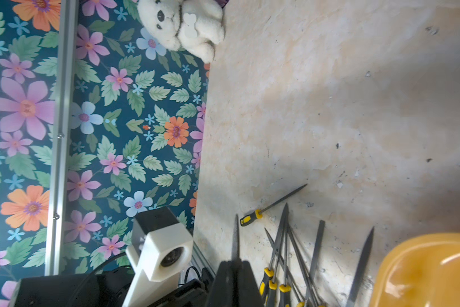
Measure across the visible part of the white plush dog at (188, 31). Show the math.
Actual size ≈ 20.4 cm
Opposite edges: (148, 31), (224, 31)
Size in pixels = 224 - 148 = 76 px
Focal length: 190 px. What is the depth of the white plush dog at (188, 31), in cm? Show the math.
Distance from the camera = focal length · actual size / size in pixels = 190 · 20.4 / 76 = 51.0 cm
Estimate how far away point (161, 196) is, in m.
0.68
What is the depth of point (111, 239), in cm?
62.0
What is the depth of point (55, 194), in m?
0.50
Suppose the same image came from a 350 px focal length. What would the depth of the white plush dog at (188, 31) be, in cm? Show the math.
Distance from the camera = focal length · actual size / size in pixels = 350 · 20.4 / 76 = 93.9 cm
